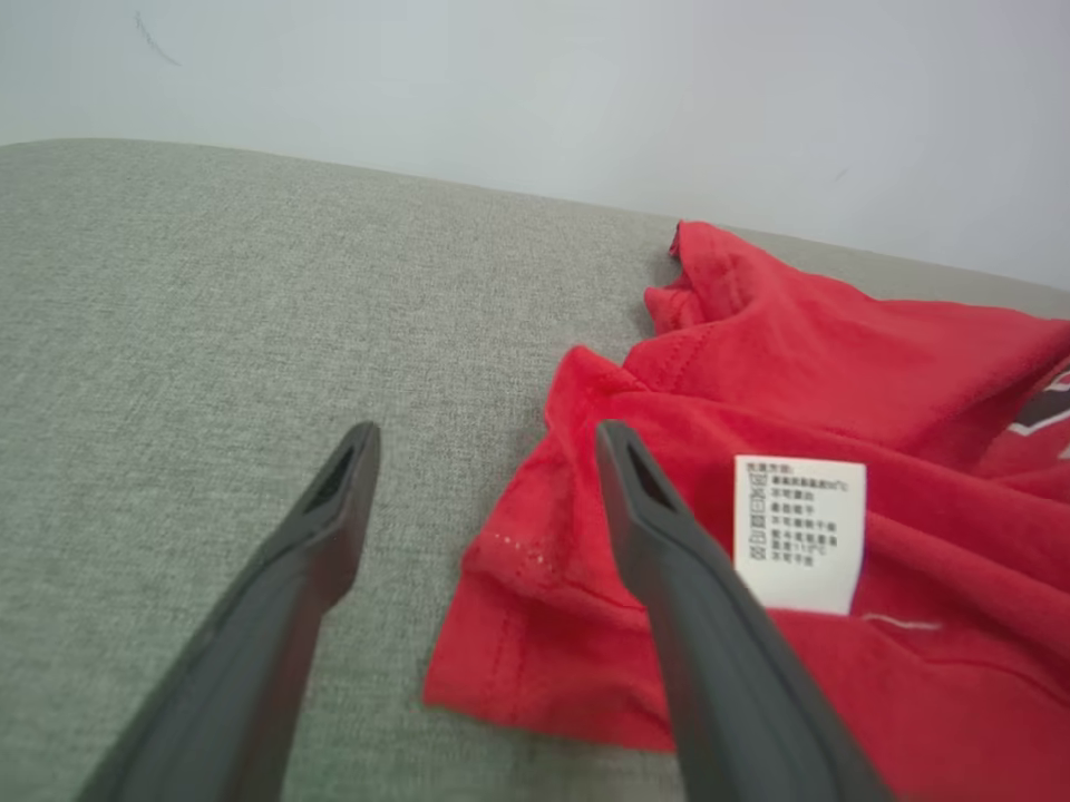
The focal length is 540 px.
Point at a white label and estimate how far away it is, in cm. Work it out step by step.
Location: (800, 531)
Endpoints: (794, 609), (801, 459)
Size in the image = sqrt((801 - 794)**2 + (609 - 459)**2) = 150 px
Physical size ~ 3.2 cm
Depth = focal length * physical size / size in the image = 540 * 3.2 / 150 = 11.5 cm
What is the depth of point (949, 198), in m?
0.46
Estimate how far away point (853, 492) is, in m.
0.11
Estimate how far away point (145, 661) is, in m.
0.10
